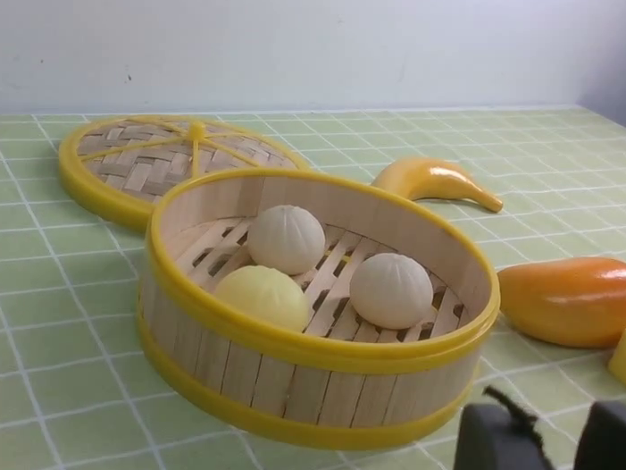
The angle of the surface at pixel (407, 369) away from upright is 2°.
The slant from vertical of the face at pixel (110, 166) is 77°.
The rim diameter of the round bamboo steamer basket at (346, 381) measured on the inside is 21.1 cm.
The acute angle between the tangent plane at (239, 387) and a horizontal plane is 89°.
